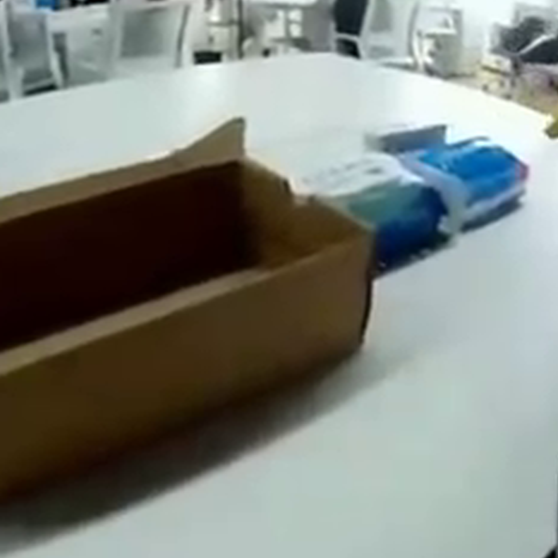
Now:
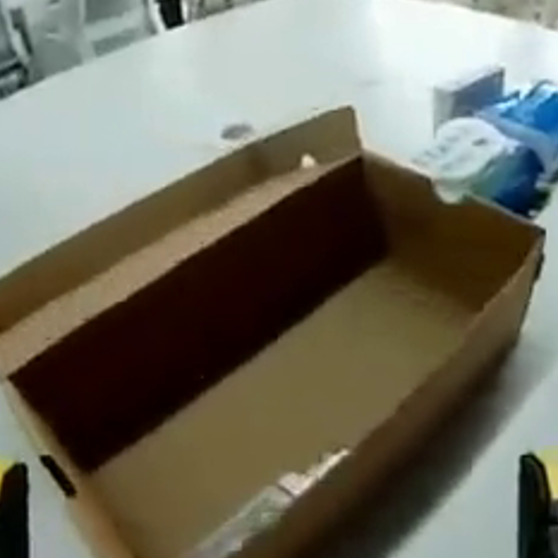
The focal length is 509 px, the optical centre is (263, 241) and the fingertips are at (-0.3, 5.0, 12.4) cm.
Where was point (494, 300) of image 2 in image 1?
[286, 269]
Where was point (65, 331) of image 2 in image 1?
out of view
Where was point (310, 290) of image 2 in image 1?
[171, 276]
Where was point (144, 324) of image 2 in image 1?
[11, 259]
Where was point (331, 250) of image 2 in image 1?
[195, 243]
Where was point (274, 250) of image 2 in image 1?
[135, 225]
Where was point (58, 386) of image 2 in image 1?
out of view
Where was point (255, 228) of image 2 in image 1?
[118, 199]
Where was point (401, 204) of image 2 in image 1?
[269, 213]
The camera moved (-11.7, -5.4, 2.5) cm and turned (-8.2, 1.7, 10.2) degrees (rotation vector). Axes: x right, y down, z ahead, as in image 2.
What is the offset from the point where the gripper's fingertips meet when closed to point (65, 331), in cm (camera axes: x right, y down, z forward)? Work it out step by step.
In image 1: out of view, so can't triangulate
Estimated depth: about 26.8 cm
Right of the camera: about -11.1 cm
Down from the camera: about 5.1 cm
From the fingertips = (right, down, depth) - fingertips = (-11.1, 5.1, 26.8) - (-0.3, 5.0, 12.4) = (-10.8, 0.1, 14.4) cm
Would closing now pinch that exact spot? no
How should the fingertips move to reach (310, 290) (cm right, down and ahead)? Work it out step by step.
In image 1: (171, 276)
Lens distortion: small
Corrected for the turn = (171, 276) rotated by (8.2, -1.7, -10.2) degrees = (157, 221)
Disparity in x = 157 - 310 = -153 px
Pixels from centre = 157 - 263 = -106 px
Depth = (focal length * move right - pixels from centre * move ahead) / disparity = (509 * (-11.7) - (-106) * 2.5) / (-153) = (-5955.3 - (-265)) / (-153) = -5690.3 / (-153) = 37.2 cm
Right of the camera = (x - centre x) * depth / focal length = (310 - 263) * 37.2 / 509 = 3.4 cm
Down from the camera = (y - centre y) * depth / focal length = (290 - 241) * 37.2 / 509 = 3.6 cm
From the fingertips = (right, down, depth) - fingertips = (3.4, 3.6, 37.2) - (-0.3, 5.0, 12.4) = (3.7, -1.4, 24.8) cm
Would closing now pinch that exact spot? no
